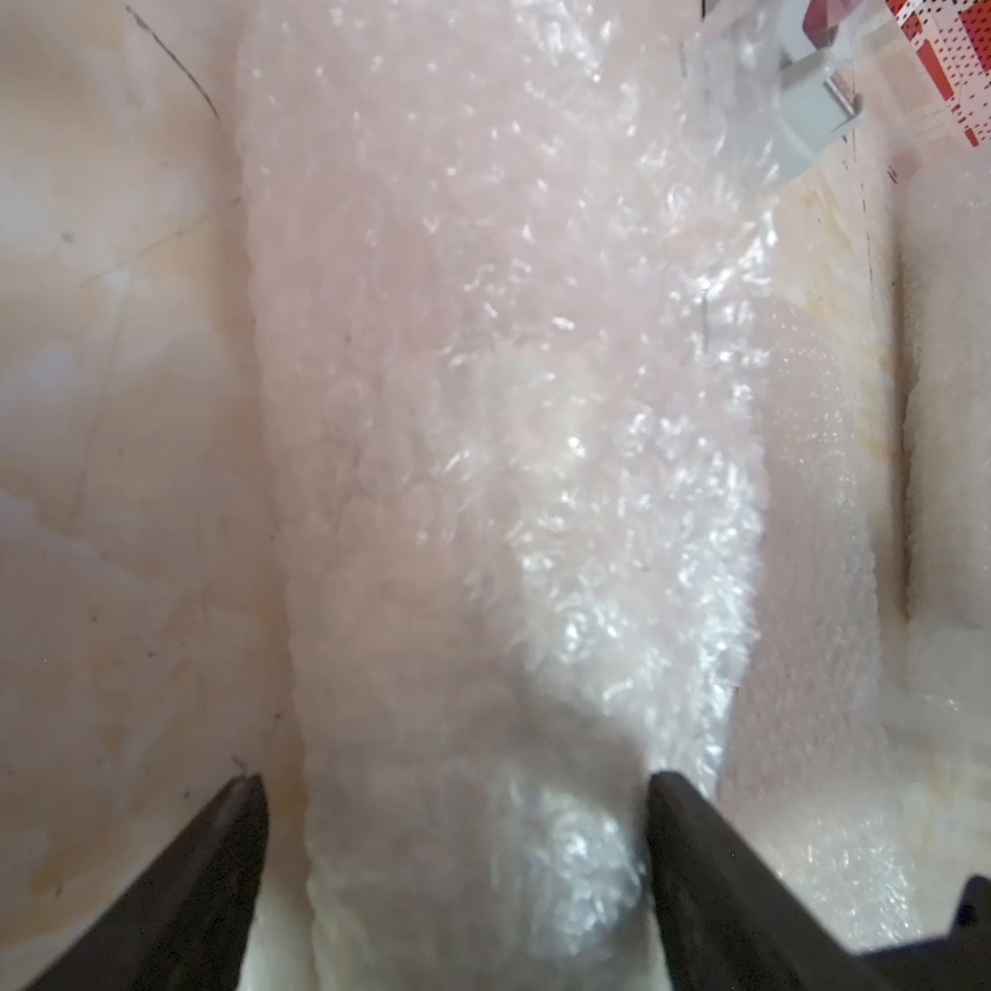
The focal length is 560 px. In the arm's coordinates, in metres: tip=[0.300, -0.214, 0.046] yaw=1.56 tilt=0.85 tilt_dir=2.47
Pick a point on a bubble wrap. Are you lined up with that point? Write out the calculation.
Bubble wrap: pixel (510, 229)
Where the gripper would land if lowered straight down: (450, 804)
Error right in the image ~ -0.002 m
Error up in the image ~ 0.089 m
Image right, in the arm's axes = (cos(yaw), sin(yaw)) = (cos(1.56), sin(1.56)) = (0.011, 1.000)
Image up, in the arm's axes = (-sin(yaw), cos(yaw)) = (-1.000, 0.011)
Move = error right * image right + error up * image up = -0.002 * (0.011, 1.000) + 0.089 * (-1.000, 0.011) = (-0.089, -0.001) m
Goal = tip + move = (0.300, -0.214) + (-0.089, -0.001) = (0.211, -0.215) m
Distance to move = sqrt((-0.089)**2 + (-0.001)**2) = 0.089 m
Lined up (within 0.02 m)? 0.089 >= 0.02, so no
